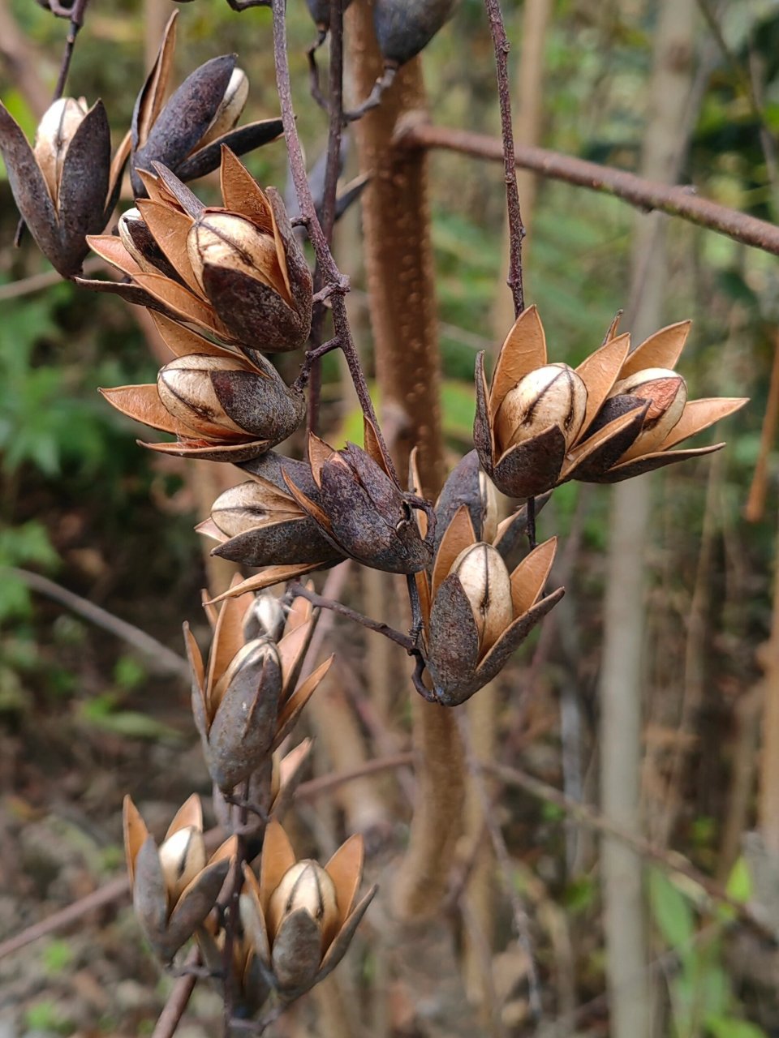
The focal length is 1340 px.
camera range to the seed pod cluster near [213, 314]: 8.2in
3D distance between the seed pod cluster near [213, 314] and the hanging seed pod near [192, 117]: 2.0in
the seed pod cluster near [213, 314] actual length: 1.9in
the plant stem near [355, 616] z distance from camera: 8.3in
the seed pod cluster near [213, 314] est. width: 1.3in
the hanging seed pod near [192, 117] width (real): 0.8in
